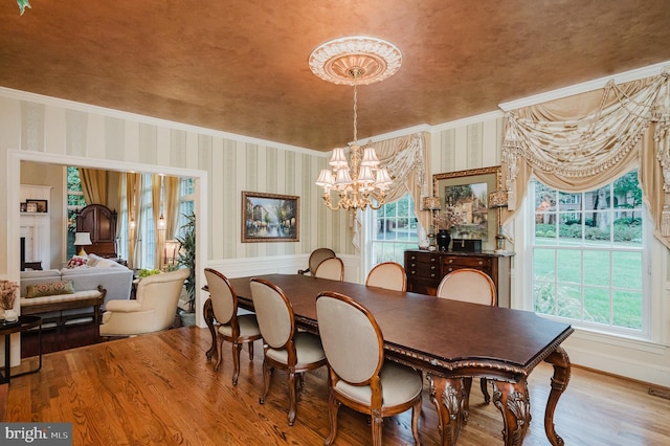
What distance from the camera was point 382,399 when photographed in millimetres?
1771

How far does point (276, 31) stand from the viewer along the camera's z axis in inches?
89.4

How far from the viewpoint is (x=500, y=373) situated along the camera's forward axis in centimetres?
151

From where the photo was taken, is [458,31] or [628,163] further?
[628,163]

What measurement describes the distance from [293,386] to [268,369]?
1.28 feet

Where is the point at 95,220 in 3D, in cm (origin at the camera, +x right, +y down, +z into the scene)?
(-664, -7, 912)

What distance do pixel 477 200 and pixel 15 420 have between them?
4.58 metres

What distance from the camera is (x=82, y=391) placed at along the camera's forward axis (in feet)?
8.89

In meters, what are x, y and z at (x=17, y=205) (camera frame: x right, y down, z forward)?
(-3.22, -0.17, 3.33)

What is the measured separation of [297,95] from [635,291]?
369 cm

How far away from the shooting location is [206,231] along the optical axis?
181 inches

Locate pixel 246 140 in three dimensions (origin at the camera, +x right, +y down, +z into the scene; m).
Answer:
(-1.34, -1.25, 4.99)

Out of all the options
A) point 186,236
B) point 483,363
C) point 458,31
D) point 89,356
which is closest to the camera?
point 483,363

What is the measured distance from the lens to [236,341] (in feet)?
9.28

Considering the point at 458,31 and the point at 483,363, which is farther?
the point at 458,31

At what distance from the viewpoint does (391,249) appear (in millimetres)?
5051

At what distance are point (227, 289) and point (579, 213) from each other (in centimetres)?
352

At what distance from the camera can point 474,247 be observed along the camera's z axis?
369 cm

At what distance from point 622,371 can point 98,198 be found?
1143 cm

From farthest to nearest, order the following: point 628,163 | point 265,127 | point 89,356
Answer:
point 265,127 → point 89,356 → point 628,163

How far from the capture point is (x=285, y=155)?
5.48m

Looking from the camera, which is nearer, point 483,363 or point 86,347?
point 483,363

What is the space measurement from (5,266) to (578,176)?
565cm
